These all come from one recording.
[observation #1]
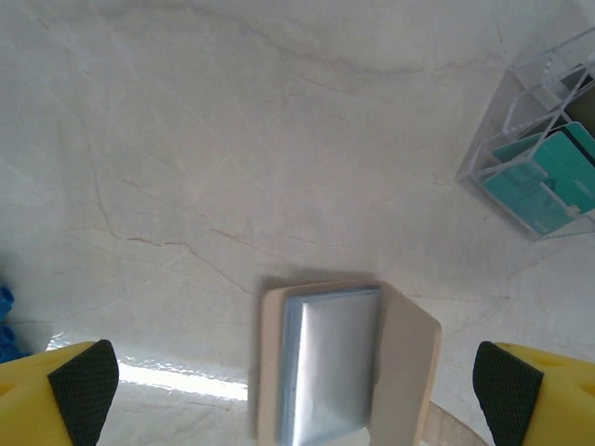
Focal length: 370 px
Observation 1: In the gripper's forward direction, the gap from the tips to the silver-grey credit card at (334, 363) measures 10 cm.
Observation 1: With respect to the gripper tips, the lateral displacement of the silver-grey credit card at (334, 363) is 3 cm right.
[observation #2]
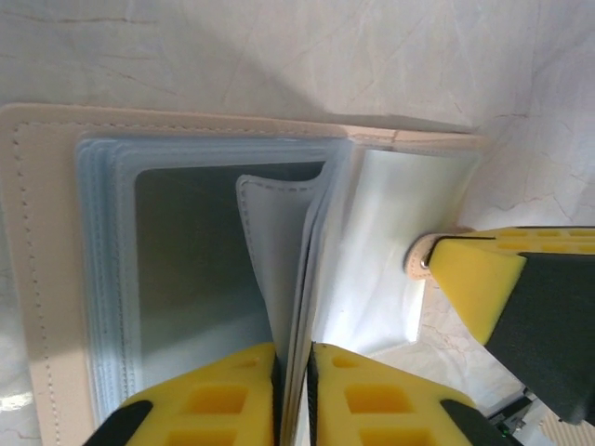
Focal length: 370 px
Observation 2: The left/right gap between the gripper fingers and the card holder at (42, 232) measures 5 cm left.
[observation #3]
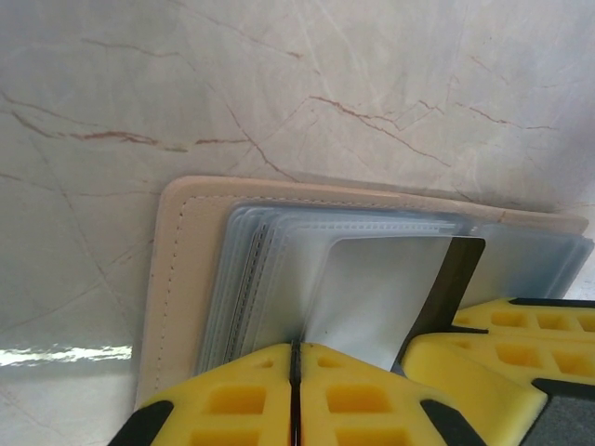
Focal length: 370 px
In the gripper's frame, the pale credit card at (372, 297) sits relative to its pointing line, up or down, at 1 cm up.
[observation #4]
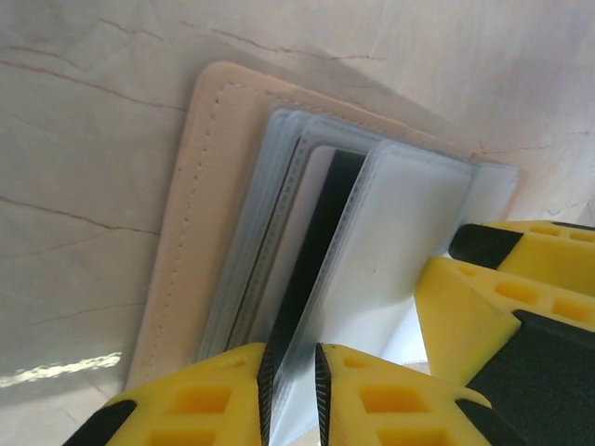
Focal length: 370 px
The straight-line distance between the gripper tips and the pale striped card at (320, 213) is 4 cm.
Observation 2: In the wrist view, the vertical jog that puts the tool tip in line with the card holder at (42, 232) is 4 cm up.
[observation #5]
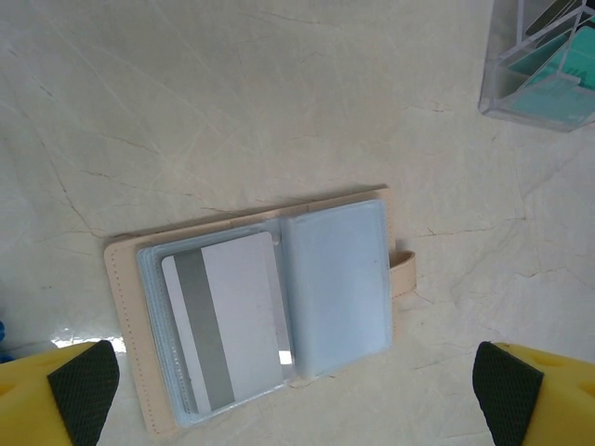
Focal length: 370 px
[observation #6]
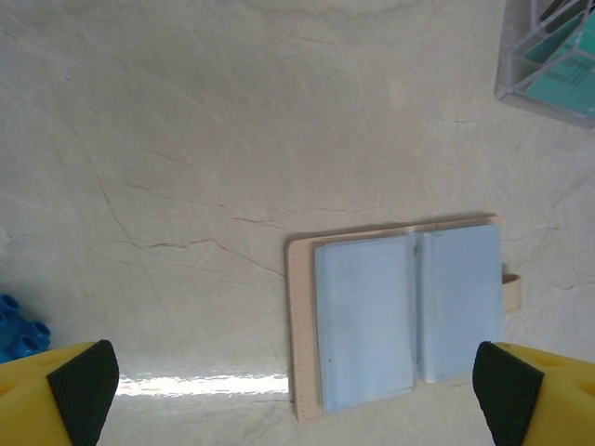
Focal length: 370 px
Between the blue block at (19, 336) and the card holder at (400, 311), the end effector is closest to the blue block.
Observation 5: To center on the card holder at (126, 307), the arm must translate left.
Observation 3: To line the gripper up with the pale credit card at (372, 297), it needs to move 2 cm right.
